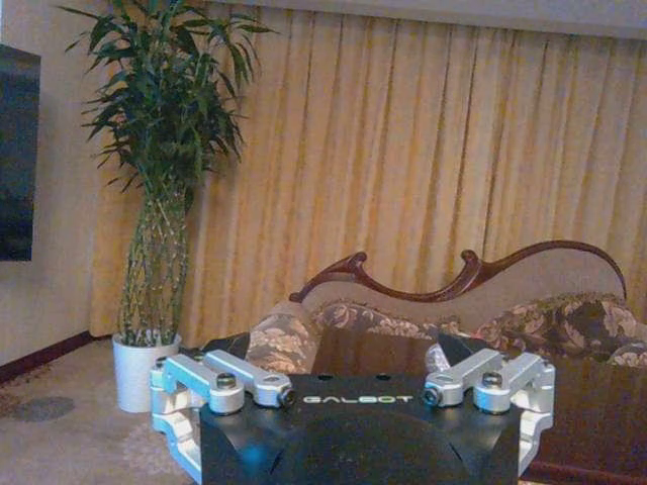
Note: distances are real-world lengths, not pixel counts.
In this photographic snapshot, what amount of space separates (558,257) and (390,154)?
1.141 m

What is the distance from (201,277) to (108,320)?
0.750 m

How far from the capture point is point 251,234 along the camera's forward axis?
266.4 cm

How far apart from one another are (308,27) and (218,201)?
49.80 inches

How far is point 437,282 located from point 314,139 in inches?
47.69

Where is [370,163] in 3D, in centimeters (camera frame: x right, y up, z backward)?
(28.9, 54.5, -255.9)

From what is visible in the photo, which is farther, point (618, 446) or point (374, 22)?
point (374, 22)

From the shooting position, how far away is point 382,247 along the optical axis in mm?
2597

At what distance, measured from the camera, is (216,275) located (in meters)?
2.675

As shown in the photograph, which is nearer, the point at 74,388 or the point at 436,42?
the point at 74,388

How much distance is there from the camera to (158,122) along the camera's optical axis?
1808 mm

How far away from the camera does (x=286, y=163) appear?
260.9 cm

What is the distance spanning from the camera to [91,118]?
8.244ft

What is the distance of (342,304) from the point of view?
1858mm

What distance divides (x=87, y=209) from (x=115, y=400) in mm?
1273

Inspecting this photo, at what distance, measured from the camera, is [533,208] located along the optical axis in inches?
100.55

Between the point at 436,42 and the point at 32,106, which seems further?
the point at 436,42

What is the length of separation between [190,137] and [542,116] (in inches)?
84.05

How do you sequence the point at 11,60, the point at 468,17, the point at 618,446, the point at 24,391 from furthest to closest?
the point at 468,17, the point at 24,391, the point at 11,60, the point at 618,446

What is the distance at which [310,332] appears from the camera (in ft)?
5.683

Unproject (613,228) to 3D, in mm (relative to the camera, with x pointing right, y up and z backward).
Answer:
(1837, 122, -2520)

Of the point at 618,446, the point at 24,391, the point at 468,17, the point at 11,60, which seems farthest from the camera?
the point at 468,17

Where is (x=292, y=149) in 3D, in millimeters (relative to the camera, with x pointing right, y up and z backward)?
(-214, 647, -2599)
